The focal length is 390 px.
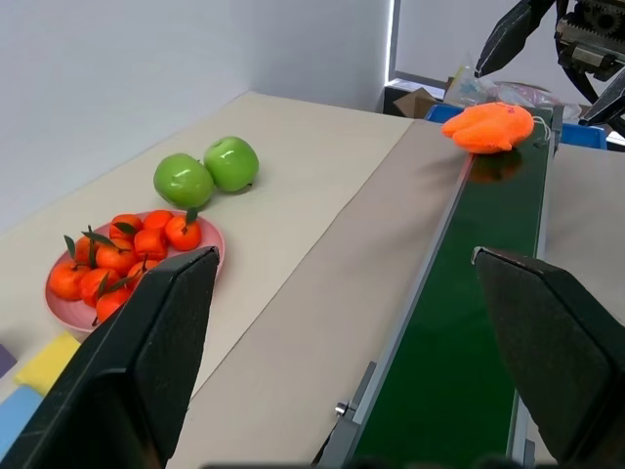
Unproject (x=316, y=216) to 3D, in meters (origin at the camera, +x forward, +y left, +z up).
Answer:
(0.494, -0.006, 0.024)

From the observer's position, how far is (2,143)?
480 millimetres

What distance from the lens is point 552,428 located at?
7.2cm

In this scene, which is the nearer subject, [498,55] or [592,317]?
[592,317]

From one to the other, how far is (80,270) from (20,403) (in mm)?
133

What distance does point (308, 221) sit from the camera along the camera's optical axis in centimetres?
48.8

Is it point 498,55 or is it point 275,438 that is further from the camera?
point 275,438

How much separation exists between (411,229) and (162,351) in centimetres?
42.7

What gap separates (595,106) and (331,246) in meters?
0.287

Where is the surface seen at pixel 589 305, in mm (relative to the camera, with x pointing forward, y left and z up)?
(68, -50, -13)

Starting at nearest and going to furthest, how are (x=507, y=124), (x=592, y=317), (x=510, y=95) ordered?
1. (x=592, y=317)
2. (x=507, y=124)
3. (x=510, y=95)

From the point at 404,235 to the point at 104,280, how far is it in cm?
32.4

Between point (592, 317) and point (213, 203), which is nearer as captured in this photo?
point (592, 317)

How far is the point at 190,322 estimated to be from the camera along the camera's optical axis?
0.266 ft

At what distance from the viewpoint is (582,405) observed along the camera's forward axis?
2.54 inches

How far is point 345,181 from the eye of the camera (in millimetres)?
555

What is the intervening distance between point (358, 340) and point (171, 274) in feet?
0.963

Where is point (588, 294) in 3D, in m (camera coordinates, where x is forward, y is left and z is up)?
(0.070, -0.051, -0.011)

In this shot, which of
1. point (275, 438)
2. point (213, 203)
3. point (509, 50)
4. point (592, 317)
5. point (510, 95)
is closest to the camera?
point (592, 317)

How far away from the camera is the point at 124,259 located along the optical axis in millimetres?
392

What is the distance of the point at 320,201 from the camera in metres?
0.519

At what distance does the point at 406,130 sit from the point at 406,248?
0.314m

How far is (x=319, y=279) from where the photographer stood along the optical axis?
40.9cm
